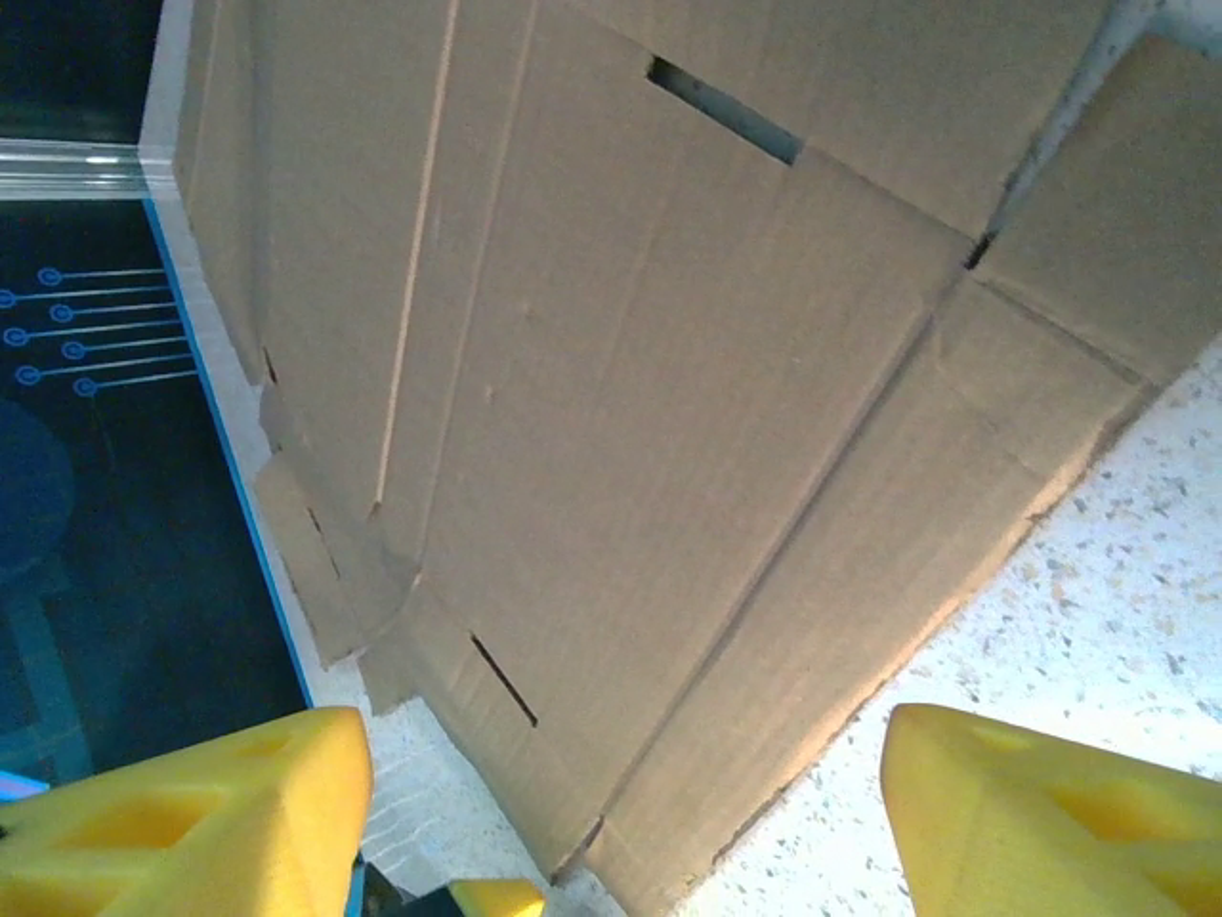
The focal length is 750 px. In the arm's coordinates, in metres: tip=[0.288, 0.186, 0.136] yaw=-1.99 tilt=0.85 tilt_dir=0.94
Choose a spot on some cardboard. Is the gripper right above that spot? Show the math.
Cardboard: pixel (1110, 249)
Spot straight below the gripper: (1027, 507)
Error right in the picture: about 0.008 m
Error up in the picture: about 0.057 m
Picture right, in the arm's axes = (cos(yaw), sin(yaw)) = (cos(-1.99), sin(-1.99)) = (-0.407, -0.913)
Picture up, in the arm's axes = (-sin(yaw), cos(yaw)) = (0.913, -0.407)
Move = error right * picture right + error up * picture up = 0.008 * (-0.407, -0.913) + 0.057 * (0.913, -0.407) = (0.049, -0.031) m
Goal = tip + move = (0.288, 0.186) + (0.049, -0.031) = (0.337, 0.155) m
Length of the move = sqrt(0.049^2 + (-0.031)^2) = 0.058 m
Lined up (within 0.02 m)? 0.058 >= 0.02, so no
